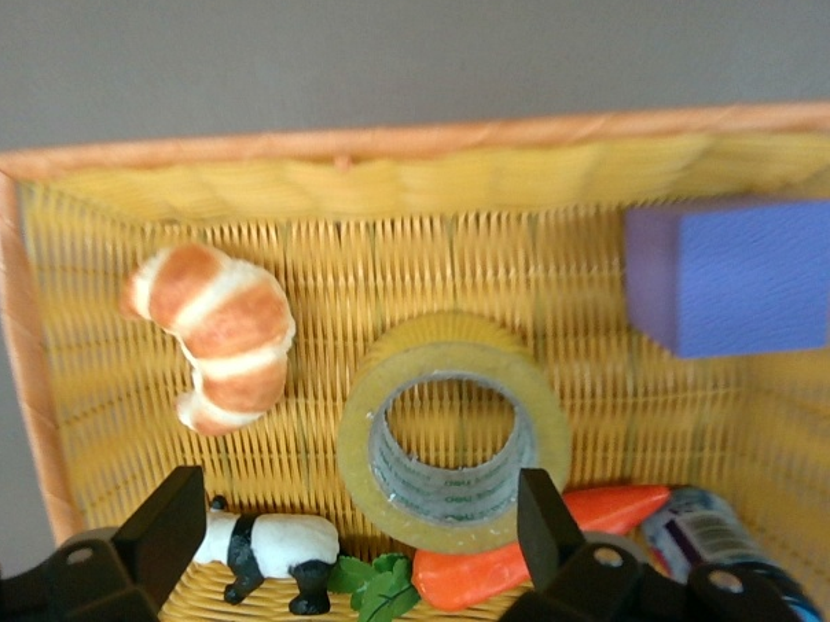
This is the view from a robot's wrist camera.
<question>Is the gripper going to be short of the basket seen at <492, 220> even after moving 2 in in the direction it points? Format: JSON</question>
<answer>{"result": true}</answer>
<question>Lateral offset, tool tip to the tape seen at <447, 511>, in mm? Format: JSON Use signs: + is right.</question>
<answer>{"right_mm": 37}</answer>
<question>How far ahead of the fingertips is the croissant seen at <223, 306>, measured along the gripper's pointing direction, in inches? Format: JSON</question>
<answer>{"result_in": 3.6}</answer>
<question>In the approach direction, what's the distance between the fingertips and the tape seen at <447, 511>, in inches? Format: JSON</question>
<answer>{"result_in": 4.1}</answer>
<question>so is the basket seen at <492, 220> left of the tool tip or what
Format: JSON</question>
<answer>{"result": false}</answer>
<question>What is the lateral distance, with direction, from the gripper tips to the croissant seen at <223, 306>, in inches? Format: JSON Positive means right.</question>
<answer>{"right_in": -2.8}</answer>
